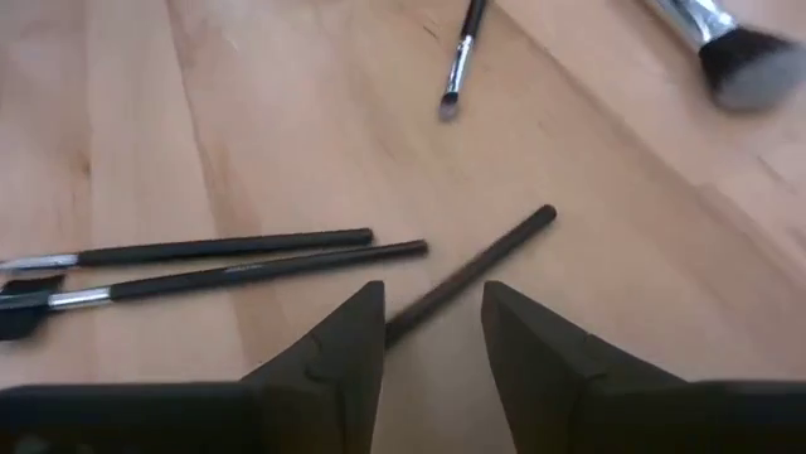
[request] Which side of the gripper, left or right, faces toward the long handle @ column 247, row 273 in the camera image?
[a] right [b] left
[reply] b
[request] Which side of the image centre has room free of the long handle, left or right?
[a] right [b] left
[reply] a
